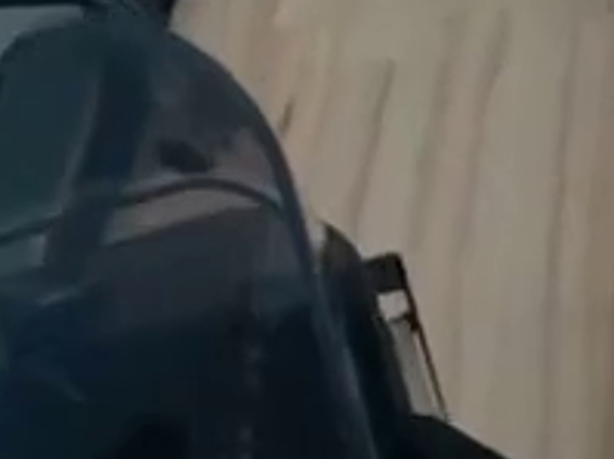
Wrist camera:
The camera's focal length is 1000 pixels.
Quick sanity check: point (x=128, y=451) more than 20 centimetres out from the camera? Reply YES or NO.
NO.
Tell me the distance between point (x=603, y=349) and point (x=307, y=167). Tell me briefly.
~16.5 centimetres
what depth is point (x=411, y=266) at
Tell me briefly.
Maybe 45.7 centimetres.
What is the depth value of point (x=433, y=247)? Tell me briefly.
45.9 centimetres from the camera.
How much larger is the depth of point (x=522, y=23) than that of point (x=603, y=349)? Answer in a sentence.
That's about 9.5 centimetres.
